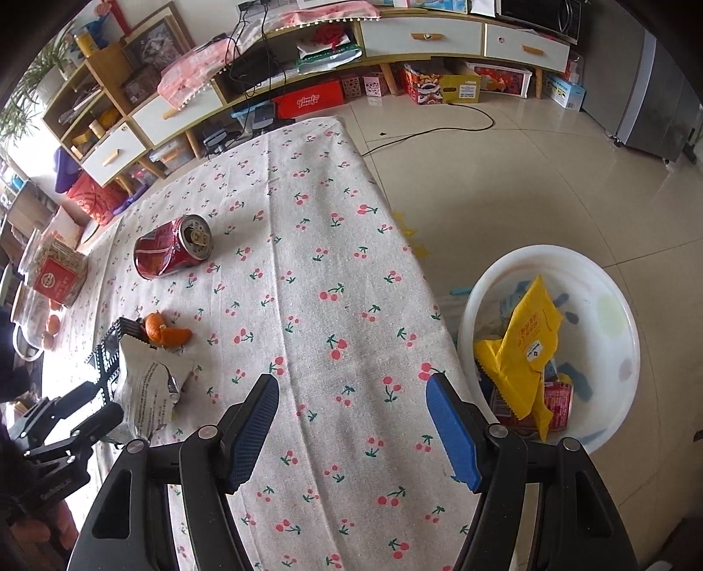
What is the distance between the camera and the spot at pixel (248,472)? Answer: The spot at pixel (248,472) lies at roughly 0.071 meters from the camera.
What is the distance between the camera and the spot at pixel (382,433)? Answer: The spot at pixel (382,433) lies at roughly 0.161 meters from the camera.
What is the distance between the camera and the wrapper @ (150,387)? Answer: The wrapper @ (150,387) lies at roughly 0.176 meters from the camera.
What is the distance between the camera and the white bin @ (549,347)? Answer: The white bin @ (549,347) lies at roughly 0.202 meters from the camera.
